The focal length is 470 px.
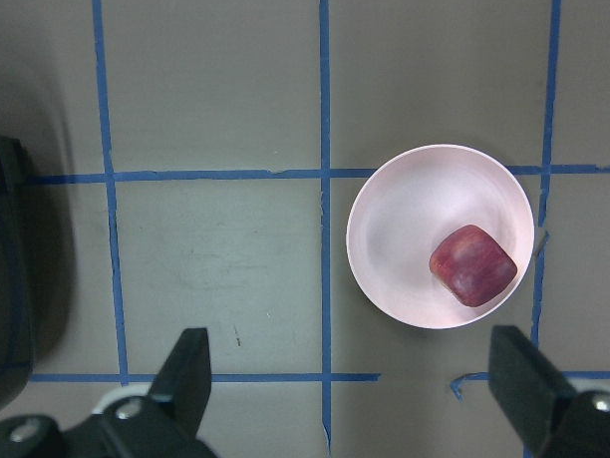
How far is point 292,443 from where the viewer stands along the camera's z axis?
22.10 inches

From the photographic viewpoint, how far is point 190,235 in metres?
0.528

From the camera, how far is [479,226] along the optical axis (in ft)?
1.665

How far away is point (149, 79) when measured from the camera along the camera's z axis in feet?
1.651

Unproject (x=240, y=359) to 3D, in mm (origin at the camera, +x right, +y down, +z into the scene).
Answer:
(-75, 153, 548)

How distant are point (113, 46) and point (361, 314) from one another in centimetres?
39.9

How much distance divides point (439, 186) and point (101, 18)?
0.402m

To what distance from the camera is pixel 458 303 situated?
51.3 centimetres

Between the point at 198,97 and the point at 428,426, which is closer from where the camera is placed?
the point at 198,97

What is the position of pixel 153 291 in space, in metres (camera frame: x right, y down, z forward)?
(-0.173, 0.072, 0.539)

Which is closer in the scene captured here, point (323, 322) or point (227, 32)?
point (227, 32)

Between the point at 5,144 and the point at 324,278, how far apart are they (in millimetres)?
367

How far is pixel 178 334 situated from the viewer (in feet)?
1.792

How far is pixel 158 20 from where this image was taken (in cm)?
49.4

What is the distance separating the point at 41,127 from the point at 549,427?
0.558m

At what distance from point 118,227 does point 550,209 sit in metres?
0.481

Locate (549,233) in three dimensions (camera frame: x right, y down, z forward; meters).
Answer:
(0.271, 0.006, 0.510)

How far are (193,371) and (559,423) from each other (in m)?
0.090

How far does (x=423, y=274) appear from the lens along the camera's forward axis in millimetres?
517

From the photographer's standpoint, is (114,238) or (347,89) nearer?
(347,89)

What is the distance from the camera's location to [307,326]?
538mm
